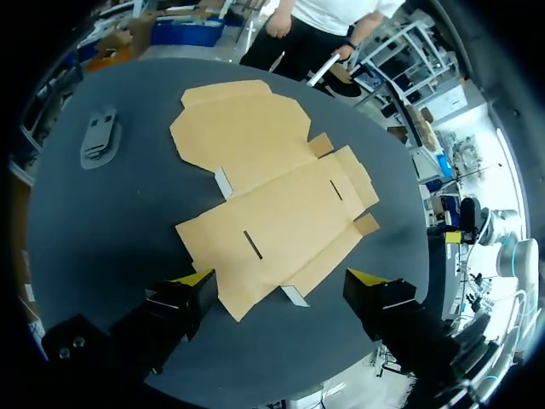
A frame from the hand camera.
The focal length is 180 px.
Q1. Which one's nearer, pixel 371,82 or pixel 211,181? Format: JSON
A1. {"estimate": "pixel 211,181"}

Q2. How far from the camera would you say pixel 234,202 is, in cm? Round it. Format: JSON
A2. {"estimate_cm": 24}

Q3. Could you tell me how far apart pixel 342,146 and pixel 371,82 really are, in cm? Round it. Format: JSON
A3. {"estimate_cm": 293}

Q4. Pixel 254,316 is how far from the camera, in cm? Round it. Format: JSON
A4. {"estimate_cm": 22}

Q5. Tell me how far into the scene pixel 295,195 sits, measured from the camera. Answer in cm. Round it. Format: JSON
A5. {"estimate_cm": 29}

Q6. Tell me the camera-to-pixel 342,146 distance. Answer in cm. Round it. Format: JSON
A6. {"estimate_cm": 39}

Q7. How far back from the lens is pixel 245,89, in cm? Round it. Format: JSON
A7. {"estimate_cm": 30}

